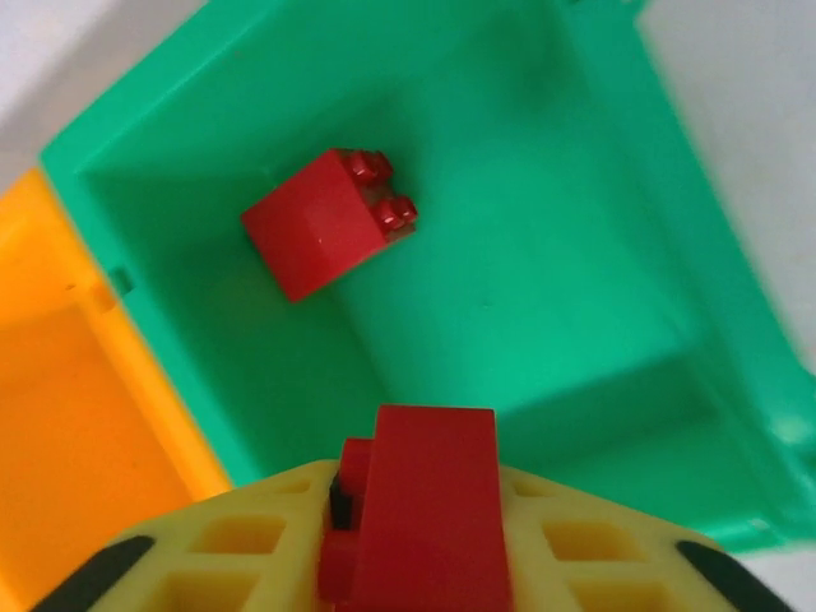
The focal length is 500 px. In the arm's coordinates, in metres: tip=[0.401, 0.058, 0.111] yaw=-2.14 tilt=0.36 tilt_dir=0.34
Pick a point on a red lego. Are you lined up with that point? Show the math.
Red lego: at (335, 213)
Where the gripper would land: (482, 344)
Gap right in the image ≈ -0.039 m
Gap up in the image ≈ 0.046 m
Image right, in the arm's axes = (cos(yaw), sin(yaw)) = (cos(-2.14), sin(-2.14)) = (-0.539, -0.842)
Image up, in the arm's axes = (-sin(yaw), cos(yaw)) = (0.842, -0.539)
Move = gap right · image right + gap up · image up = -0.039 · (-0.539, -0.842) + 0.046 · (0.842, -0.539) = (0.060, 0.008) m
Goal = tip + move = (0.401, 0.058) + (0.060, 0.008) = (0.461, 0.066) m
Length of the move = √(0.060² + 0.008²) = 0.061 m
Lined up (within 0.02 m)? 0.061 ≥ 0.02, so no
